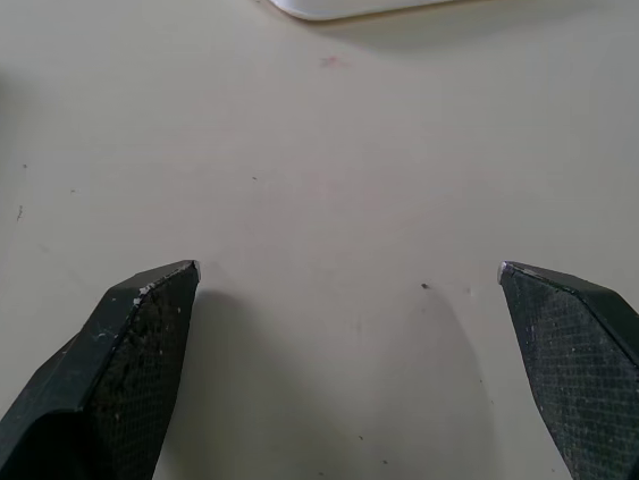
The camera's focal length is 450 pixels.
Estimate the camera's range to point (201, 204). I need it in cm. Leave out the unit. 12.0
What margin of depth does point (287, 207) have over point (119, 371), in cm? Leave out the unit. 6.2
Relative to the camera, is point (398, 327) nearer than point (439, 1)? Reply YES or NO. YES
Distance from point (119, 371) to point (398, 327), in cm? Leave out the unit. 6.5
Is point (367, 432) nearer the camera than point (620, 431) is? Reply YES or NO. NO
